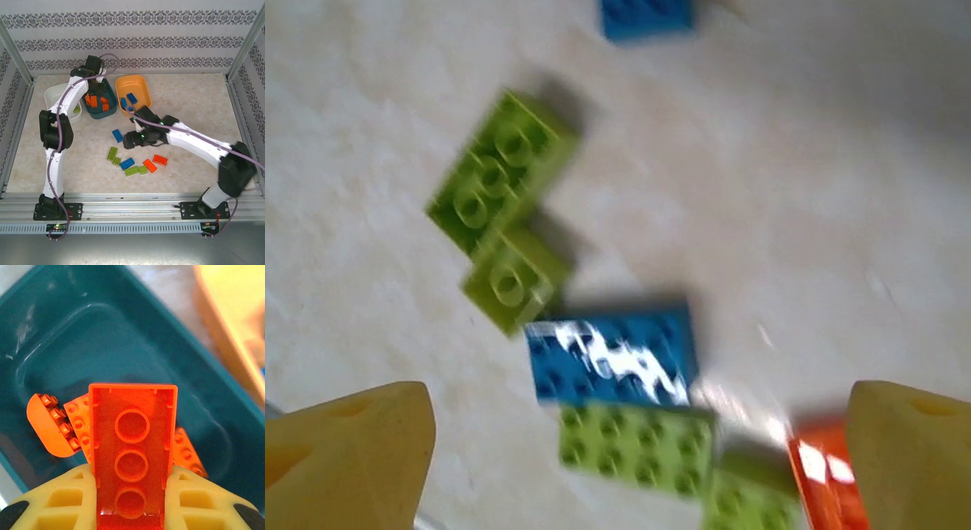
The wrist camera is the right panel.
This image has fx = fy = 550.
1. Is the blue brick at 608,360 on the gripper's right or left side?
left
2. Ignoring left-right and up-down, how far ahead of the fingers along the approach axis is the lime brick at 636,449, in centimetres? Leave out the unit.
8.2
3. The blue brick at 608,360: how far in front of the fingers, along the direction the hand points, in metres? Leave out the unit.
0.091
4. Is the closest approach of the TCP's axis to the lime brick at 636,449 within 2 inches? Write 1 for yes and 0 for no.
0
